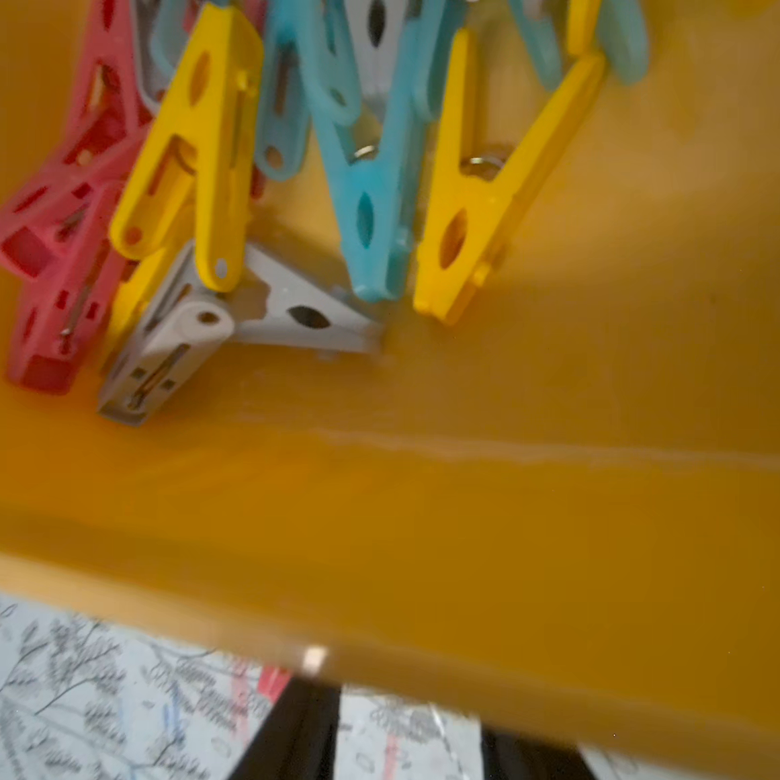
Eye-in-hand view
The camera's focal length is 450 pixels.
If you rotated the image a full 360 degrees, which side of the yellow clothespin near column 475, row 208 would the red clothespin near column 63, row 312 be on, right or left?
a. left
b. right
a
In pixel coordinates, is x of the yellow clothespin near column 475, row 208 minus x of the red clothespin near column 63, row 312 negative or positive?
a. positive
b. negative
a
